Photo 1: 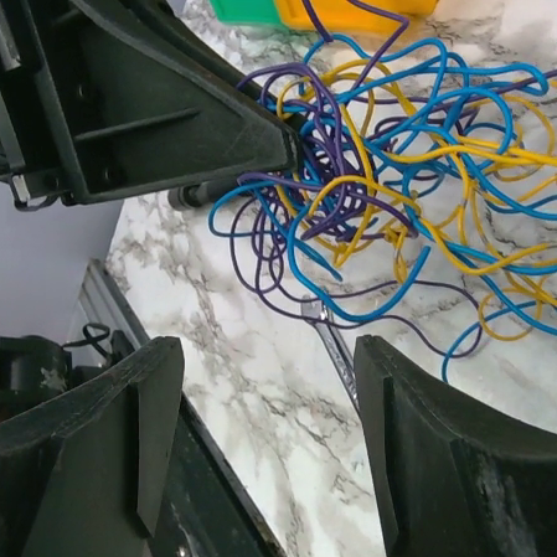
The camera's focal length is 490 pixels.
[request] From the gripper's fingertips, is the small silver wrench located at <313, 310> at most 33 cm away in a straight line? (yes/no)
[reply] Yes.
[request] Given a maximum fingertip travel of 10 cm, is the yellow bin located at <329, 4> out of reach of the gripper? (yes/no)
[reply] Yes.
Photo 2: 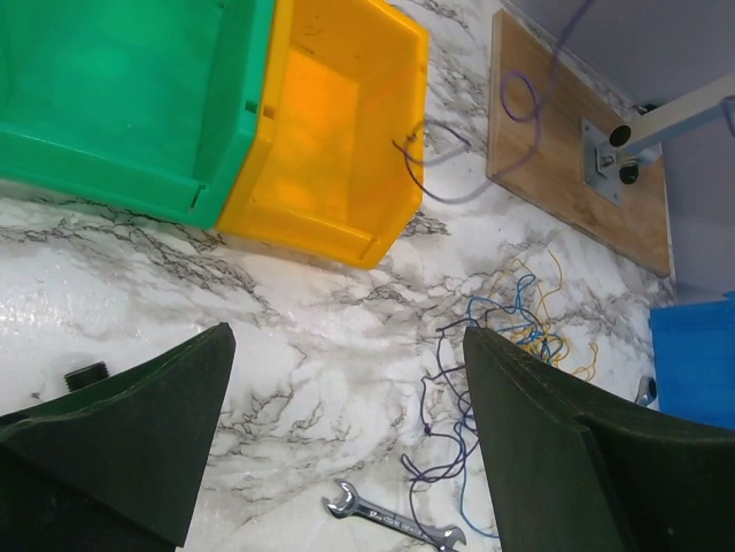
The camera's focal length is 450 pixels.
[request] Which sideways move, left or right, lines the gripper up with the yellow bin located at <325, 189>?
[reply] Left.
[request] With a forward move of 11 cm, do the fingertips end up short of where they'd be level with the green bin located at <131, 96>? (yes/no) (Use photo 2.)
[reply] Yes.
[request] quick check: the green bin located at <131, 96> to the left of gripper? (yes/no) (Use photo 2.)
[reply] Yes.
